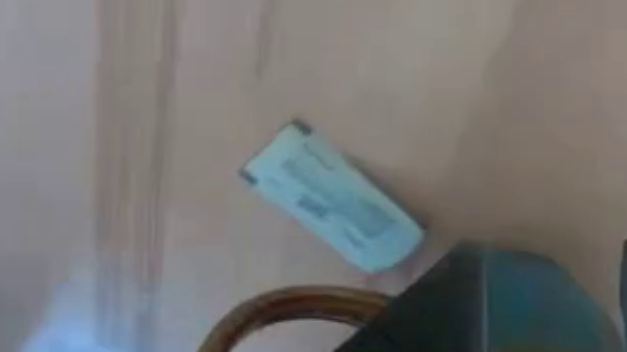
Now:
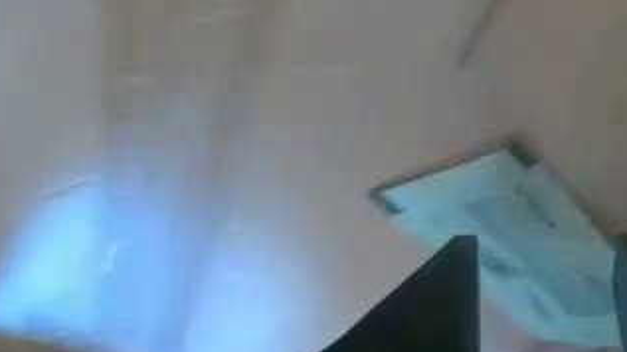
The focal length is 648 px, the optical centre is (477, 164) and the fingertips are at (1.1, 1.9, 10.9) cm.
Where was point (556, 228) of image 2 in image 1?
[333, 170]
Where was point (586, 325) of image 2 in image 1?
[381, 245]
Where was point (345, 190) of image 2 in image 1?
[222, 172]
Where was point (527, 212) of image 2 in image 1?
[316, 164]
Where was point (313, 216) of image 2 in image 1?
[211, 197]
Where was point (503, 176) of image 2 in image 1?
[296, 142]
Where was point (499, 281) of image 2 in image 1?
[322, 222]
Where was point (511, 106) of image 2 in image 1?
[292, 96]
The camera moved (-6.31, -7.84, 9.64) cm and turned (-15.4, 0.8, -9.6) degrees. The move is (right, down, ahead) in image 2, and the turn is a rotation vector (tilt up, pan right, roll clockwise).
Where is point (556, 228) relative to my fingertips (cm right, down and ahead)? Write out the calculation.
Same point in image 1: (333, 170)
Lens distortion: small
Without the rotation = (333, 170) rotated by (15.4, -0.8, 9.6) degrees = (334, -34)
Parallax in y = -34 - 228 = -262 px
Pixels from centre = -34 - 164 = -198 px
Depth = (focal length × move down - pixels from centre × move ahead) / parallax = (648 × (-7.84) - (-198) × 9.64) / (-262) = (-5080.32 - (-1908.72)) / (-262) = -3171.6 / (-262) = 12.1 cm
Right of the camera = (x - centre x) × depth / focal length = (556 - 477) × 12.1 / 648 = 1.5 cm
Down from the camera = (y - centre y) × depth / focal length = (228 - 164) × 12.1 / 648 = 1.2 cm
From the fingertips = (right, down, depth) - fingertips = (1.5, 1.2, 12.1) - (1.1, 1.9, 10.9) = (0.4, -0.7, 1.2) cm
Would closing now pinch that exact spot? maybe
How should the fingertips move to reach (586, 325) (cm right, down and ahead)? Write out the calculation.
Same point in image 1: (381, 245)
Lens distortion: small
Without the rotation = (381, 245) rotated by (15.4, -0.8, 9.6) degrees = (374, 52)
Parallax in y = 52 - 325 = -273 px
Pixels from centre = 52 - 164 = -112 px
Depth = (focal length × move down - pixels from centre × move ahead) / parallax = (648 × (-7.84) - (-112) × 9.64) / (-273) = (-5080.32 - (-1079.68)) / (-273) = -4000.64 / (-273) = 14.7 cm
Right of the camera = (x - centre x) × depth / focal length = (586 - 477) × 14.7 / 648 = 2.5 cm
Down from the camera = (y - centre y) × depth / focal length = (325 - 164) × 14.7 / 648 = 3.7 cm
From the fingertips = (right, down, depth) - fingertips = (2.5, 3.7, 14.7) - (1.1, 1.9, 10.9) = (1.4, 1.8, 3.8) cm
Would closing now pinch that exact spot? no
